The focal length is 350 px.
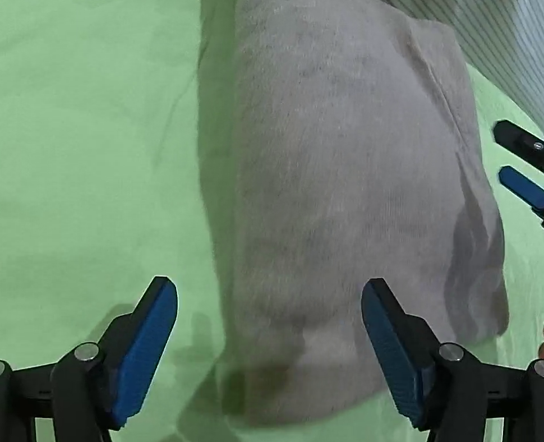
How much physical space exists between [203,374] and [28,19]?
212 mm

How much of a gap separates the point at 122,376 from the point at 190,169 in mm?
124

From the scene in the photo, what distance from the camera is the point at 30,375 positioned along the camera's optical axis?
2.62 inches

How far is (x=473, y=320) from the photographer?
22.8 cm

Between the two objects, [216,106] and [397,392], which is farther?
[216,106]

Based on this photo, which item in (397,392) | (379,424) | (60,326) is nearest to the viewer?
(397,392)

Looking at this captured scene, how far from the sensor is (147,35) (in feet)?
0.575

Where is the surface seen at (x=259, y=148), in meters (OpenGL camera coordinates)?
(-0.005, 0.033, -0.154)

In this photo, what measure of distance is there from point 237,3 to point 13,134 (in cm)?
14.6

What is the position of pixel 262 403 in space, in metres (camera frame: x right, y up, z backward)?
(-0.004, -0.082, -0.139)

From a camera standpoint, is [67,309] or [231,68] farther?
[231,68]

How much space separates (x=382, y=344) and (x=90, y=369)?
79mm

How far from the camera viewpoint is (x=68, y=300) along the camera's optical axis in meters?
0.130

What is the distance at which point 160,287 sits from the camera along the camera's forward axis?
0.335 ft

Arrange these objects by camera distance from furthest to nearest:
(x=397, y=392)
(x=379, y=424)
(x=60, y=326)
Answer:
1. (x=379, y=424)
2. (x=60, y=326)
3. (x=397, y=392)

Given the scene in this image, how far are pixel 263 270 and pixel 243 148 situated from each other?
5.7 cm

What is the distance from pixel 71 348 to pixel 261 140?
12.8 centimetres

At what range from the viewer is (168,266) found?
6.22 inches

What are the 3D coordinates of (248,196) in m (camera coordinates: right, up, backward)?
(-0.011, 0.011, -0.155)

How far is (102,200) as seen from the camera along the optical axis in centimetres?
14.9

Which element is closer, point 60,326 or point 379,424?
point 60,326

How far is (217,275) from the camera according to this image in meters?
0.167

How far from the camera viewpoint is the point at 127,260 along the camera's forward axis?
14.9cm
